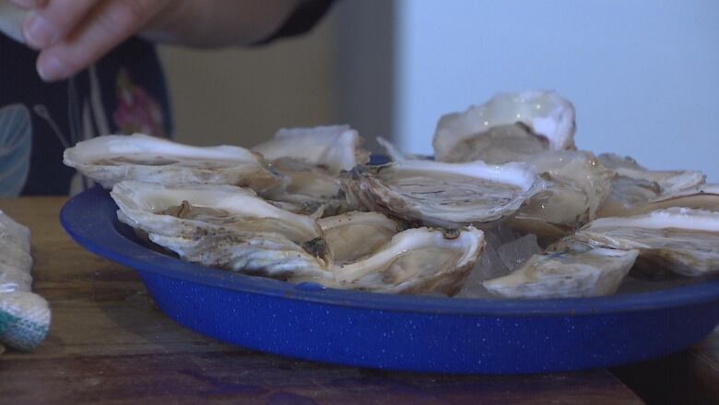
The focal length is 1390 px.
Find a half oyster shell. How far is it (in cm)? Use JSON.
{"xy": [167, 161], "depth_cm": 57.9}
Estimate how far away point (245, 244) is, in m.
0.476
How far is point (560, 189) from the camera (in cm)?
55.1
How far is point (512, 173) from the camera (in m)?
0.553
